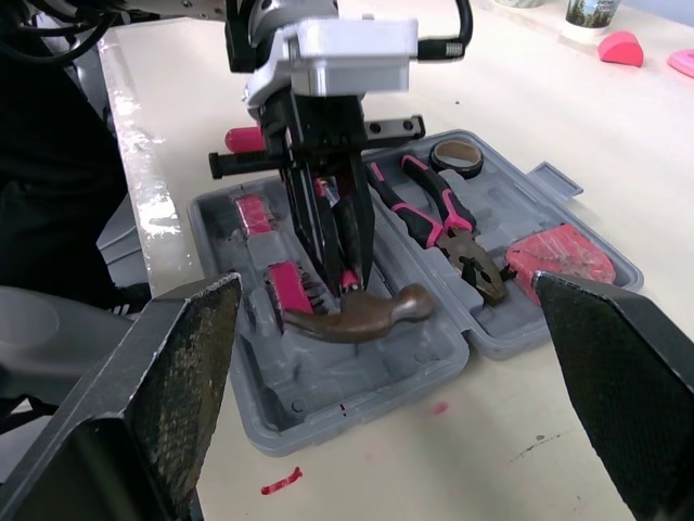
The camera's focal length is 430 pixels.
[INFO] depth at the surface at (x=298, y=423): 20.2 cm
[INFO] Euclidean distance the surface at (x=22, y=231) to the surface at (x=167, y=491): 94.3 cm
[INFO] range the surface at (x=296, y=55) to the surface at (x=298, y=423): 16.2 cm
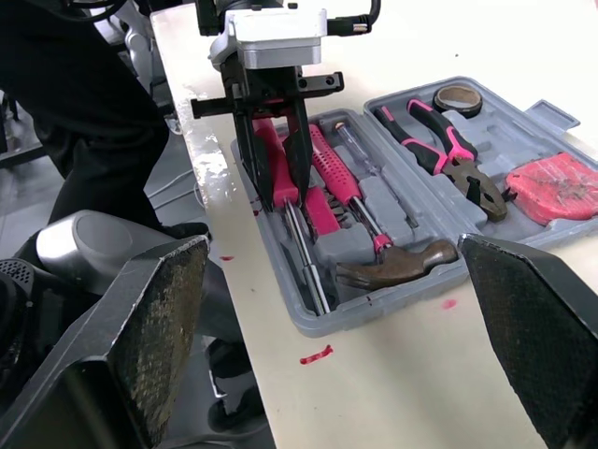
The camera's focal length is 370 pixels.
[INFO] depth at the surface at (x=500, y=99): 32.5 cm
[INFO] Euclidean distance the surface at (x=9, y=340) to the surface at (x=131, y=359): 26.7 cm
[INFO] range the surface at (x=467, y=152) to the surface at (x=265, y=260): 17.7 cm
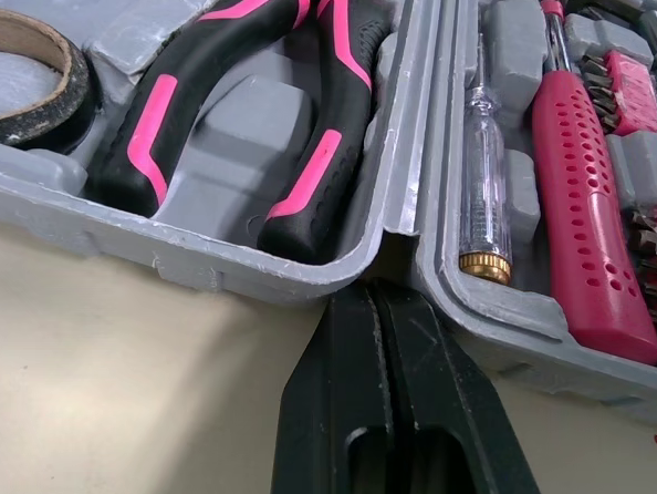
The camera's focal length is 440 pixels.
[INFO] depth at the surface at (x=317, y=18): 12.9 cm
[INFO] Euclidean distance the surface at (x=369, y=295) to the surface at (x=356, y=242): 1.2 cm
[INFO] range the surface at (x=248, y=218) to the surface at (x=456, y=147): 5.2 cm
